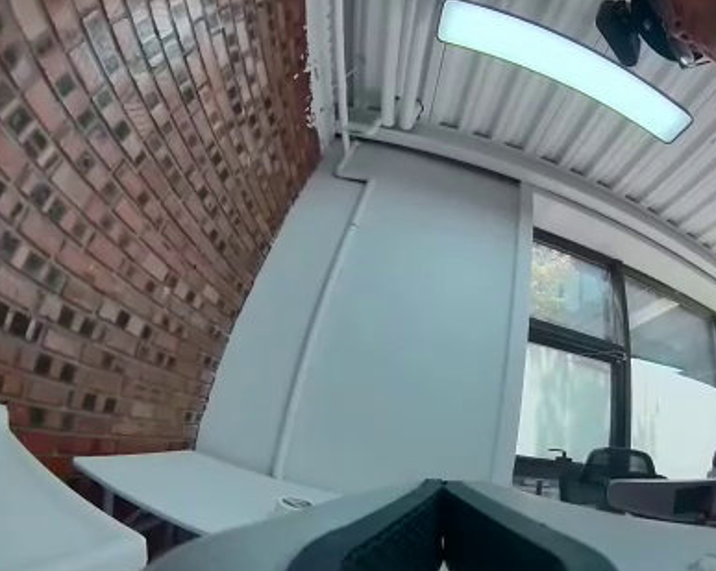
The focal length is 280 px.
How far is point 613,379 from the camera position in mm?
1293

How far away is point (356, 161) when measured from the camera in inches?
71.67

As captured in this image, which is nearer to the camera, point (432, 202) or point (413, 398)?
point (413, 398)

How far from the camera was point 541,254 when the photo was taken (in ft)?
5.865

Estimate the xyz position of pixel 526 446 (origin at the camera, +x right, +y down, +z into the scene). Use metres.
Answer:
(0.909, 0.887, 1.189)

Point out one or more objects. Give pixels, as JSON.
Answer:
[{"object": "tape", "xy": [296, 505]}]

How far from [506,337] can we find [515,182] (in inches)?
46.17

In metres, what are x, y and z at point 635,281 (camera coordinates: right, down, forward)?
(2.292, -0.155, 1.657)

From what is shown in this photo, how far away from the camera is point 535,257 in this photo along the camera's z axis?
177.4 centimetres

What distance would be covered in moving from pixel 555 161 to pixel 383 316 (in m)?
1.659

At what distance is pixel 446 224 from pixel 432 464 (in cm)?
124.4

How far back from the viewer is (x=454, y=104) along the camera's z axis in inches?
65.06

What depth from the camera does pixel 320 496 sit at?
86.7 centimetres

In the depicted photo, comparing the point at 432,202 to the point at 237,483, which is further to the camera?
the point at 432,202

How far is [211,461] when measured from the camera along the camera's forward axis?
0.975m

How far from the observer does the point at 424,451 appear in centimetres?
97.8

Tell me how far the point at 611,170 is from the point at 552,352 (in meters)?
1.394

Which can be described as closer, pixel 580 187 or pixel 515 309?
pixel 515 309
